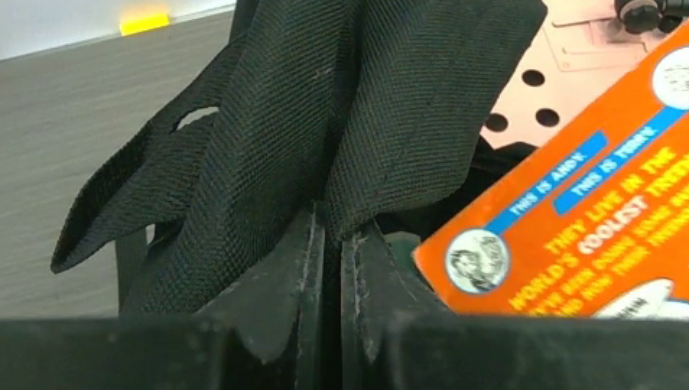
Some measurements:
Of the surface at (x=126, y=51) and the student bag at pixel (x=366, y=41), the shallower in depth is the student bag at pixel (x=366, y=41).
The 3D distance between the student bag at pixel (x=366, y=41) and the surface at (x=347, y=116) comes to 21 millimetres.
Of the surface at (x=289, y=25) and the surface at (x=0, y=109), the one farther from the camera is the surface at (x=0, y=109).
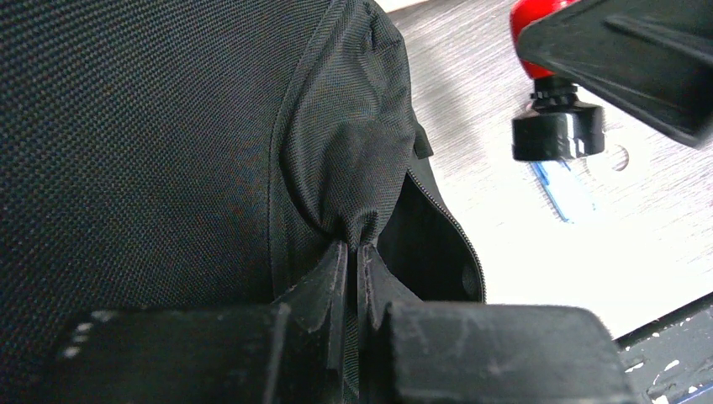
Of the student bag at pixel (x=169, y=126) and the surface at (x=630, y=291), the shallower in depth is the student bag at pixel (x=169, y=126).
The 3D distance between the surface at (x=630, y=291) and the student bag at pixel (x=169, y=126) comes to 384 millimetres.
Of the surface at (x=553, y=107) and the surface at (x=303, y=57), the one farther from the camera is the surface at (x=553, y=107).
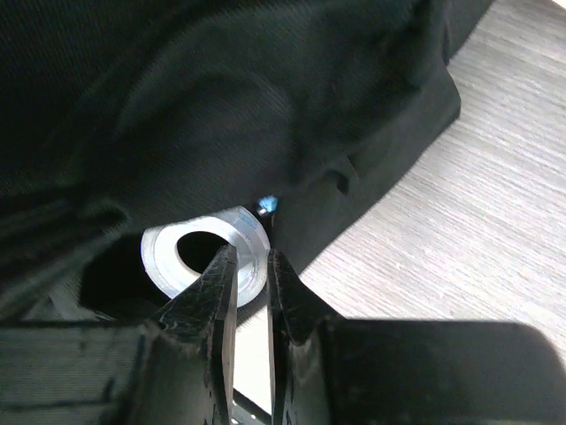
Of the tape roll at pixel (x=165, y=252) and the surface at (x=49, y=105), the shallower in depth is the surface at (x=49, y=105).
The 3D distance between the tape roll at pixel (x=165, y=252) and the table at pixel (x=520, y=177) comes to 221 millimetres.
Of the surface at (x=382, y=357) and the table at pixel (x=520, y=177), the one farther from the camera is the table at pixel (x=520, y=177).
